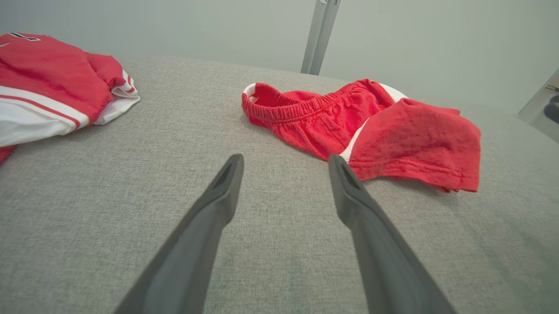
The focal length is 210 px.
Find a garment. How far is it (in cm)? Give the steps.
Location: (402, 138)
Edges: (245, 90), (478, 167)
Size in pixels = sqrt((478 - 245)^2 + (167 - 90)^2) = 245 px
Physical size: about 24.4 cm
Distance from the camera = focal length * physical size / size in pixels = 210 * 24.4 / 245 = 20.9 cm
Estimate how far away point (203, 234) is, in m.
0.068
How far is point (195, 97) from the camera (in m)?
0.271
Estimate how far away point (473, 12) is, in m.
0.637
